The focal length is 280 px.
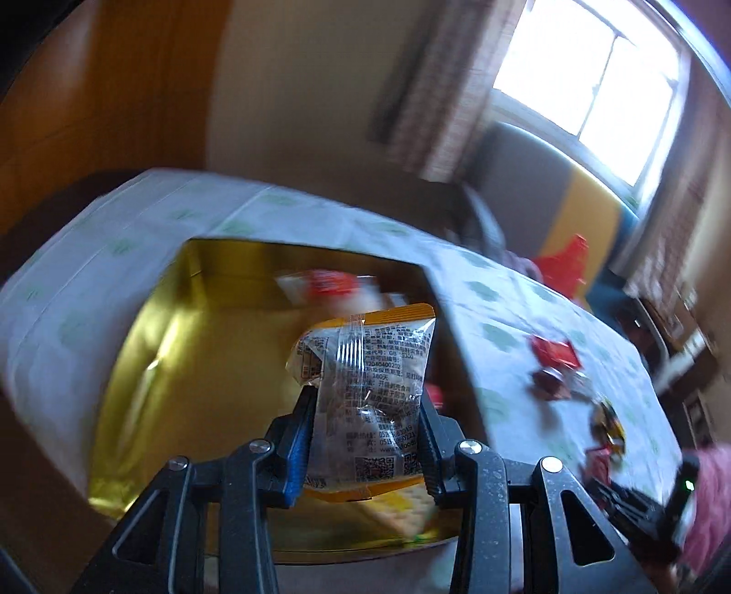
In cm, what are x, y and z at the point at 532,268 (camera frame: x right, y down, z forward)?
(51.8, -15.2, 73.2)

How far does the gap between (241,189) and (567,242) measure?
129.4 centimetres

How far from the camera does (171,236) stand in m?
0.329

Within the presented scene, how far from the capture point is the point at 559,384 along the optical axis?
293 mm

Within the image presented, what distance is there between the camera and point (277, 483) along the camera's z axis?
6.6 centimetres

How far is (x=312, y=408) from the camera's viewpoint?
9.8 centimetres

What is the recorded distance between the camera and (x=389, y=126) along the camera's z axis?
1060 mm

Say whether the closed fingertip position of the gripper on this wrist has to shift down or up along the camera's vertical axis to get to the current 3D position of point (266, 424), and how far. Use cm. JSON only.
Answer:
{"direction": "down", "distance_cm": 5.1}

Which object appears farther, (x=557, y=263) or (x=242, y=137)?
(x=242, y=137)

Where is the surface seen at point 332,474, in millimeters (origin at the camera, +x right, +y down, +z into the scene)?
(-10, 54, 85)

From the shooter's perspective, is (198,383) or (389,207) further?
(389,207)

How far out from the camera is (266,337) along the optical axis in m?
0.263

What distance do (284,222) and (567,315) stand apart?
58.6cm

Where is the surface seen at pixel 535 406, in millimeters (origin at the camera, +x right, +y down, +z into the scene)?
(219, 112, 295)

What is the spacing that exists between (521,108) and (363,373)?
1.509 meters

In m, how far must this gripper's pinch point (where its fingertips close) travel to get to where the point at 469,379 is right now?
0.130

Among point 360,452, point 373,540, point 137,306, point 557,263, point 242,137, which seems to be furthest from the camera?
point 242,137

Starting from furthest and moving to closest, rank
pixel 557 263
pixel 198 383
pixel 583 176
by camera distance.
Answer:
pixel 583 176 > pixel 557 263 > pixel 198 383

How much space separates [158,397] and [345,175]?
137.8 centimetres

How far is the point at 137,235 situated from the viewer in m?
0.314

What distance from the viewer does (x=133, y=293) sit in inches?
9.75

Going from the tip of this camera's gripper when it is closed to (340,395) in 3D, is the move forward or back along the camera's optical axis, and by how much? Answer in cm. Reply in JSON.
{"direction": "back", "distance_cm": 3.5}

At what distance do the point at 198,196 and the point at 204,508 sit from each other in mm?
524

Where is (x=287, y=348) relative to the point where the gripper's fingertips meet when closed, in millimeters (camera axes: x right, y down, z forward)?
(-72, -6, 131)

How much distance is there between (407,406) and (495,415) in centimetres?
22.9

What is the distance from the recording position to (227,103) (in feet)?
3.558

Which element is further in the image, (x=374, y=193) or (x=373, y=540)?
(x=374, y=193)
